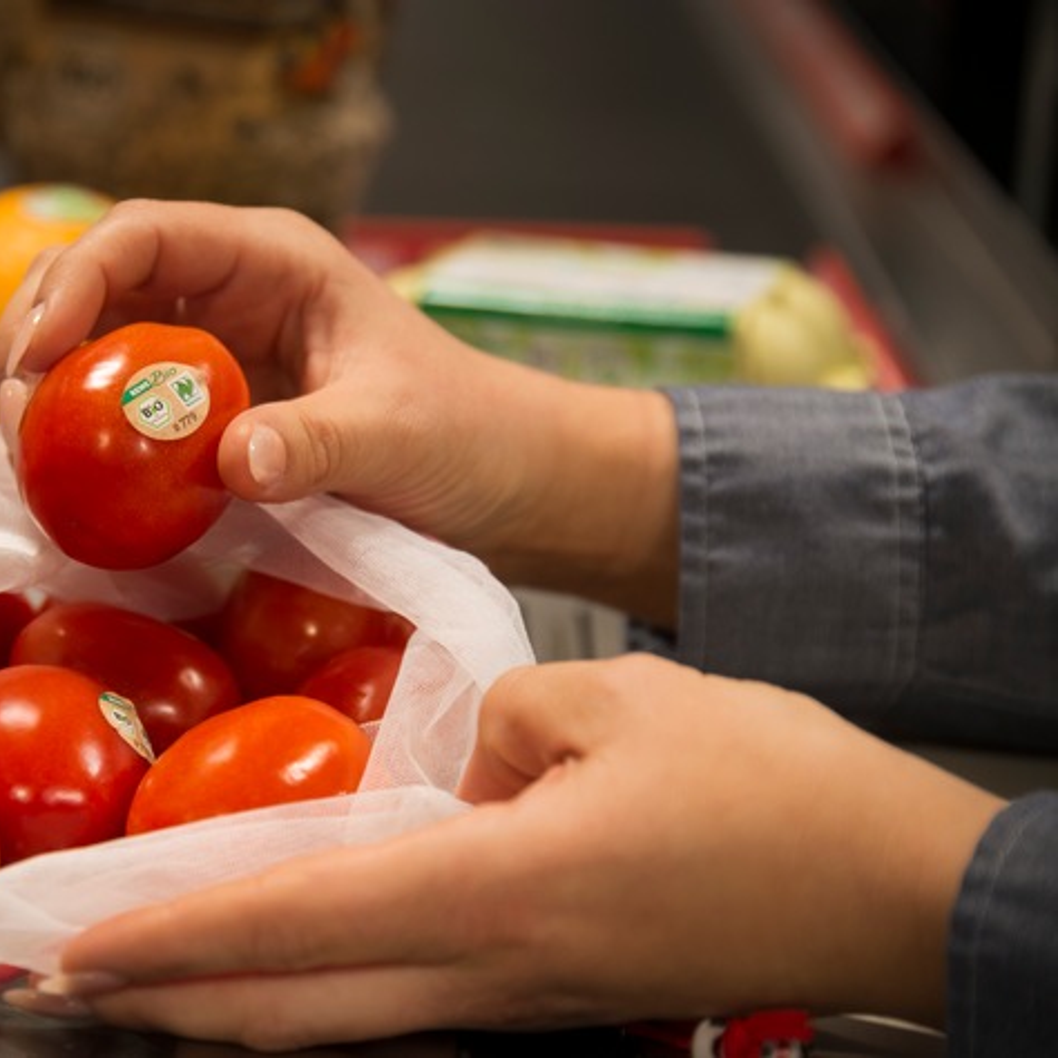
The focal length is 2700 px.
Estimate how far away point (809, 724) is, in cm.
58.9
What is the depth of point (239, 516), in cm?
68.5
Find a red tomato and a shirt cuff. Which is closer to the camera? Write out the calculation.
Red tomato: at (130, 445), depth ≈ 64.1 cm
Shirt cuff: at (802, 543), depth ≈ 74.6 cm
Compare the depths: 64.1 < 74.6
Answer: red tomato
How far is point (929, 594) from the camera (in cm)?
74.5
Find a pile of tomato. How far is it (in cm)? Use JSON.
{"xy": [83, 715], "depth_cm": 61.7}
